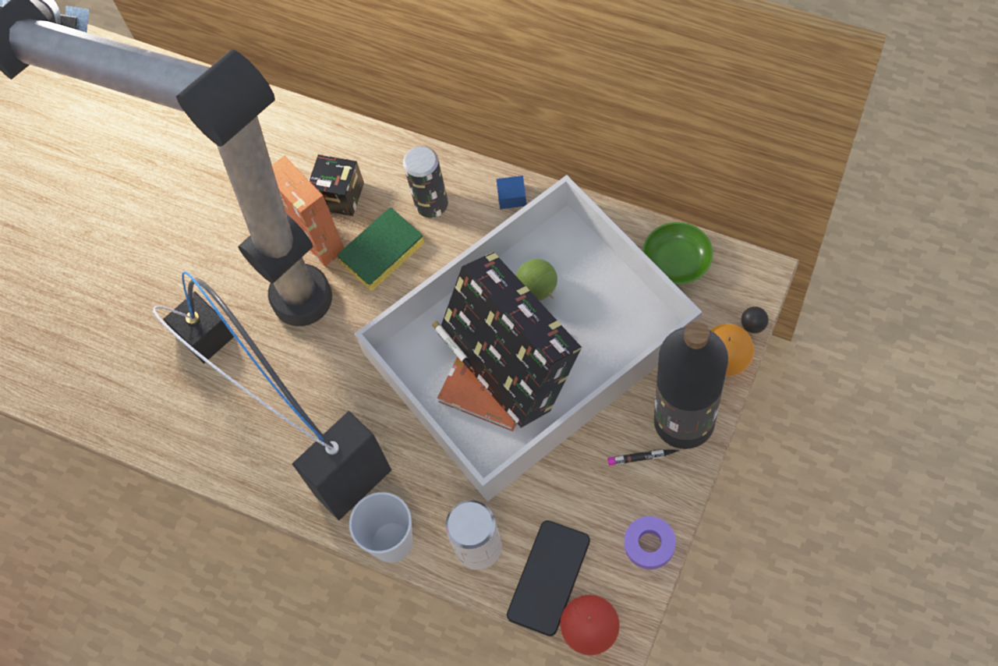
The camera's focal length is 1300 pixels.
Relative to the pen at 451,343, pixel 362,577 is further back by 0.8m.
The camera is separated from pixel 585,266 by 2.0m.
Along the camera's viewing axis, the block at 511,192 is 2.0m out.
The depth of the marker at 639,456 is 1.8m.
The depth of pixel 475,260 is 1.8m.
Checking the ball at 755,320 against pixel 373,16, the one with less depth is the ball at 755,320.
